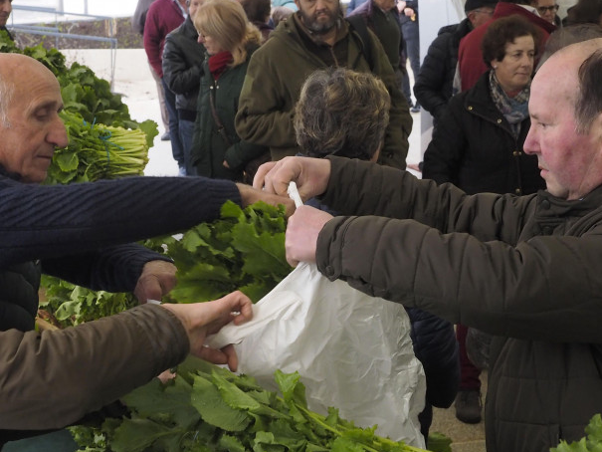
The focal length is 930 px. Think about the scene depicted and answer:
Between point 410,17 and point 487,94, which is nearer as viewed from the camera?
point 487,94

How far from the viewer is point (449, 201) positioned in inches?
93.8

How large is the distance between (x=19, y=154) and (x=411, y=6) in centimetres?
961

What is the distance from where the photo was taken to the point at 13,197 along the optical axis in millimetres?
2074

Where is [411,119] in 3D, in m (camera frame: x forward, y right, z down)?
(5.00, 0.59, -0.57)

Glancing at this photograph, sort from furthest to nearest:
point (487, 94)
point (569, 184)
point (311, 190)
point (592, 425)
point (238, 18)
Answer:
point (238, 18)
point (487, 94)
point (311, 190)
point (569, 184)
point (592, 425)

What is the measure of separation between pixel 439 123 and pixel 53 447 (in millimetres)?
2740

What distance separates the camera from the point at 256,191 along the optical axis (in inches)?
90.6

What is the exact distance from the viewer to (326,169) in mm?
2397

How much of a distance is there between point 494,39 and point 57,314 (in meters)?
2.56

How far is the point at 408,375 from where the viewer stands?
2061mm

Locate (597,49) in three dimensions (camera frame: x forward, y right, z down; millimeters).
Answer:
(1828, 573, -342)

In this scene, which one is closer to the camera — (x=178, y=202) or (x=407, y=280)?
(x=407, y=280)

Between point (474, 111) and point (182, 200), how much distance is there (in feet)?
8.62

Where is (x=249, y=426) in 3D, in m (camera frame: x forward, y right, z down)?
(1.69, -0.09, 0.37)

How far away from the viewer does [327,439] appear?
1.68m

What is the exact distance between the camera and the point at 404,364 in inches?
81.7

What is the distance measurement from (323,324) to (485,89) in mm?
2887

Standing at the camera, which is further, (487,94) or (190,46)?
(190,46)

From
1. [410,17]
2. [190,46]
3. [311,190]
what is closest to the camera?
[311,190]

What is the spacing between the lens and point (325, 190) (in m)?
2.41

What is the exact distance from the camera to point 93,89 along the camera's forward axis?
181 inches

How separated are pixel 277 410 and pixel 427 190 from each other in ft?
2.98
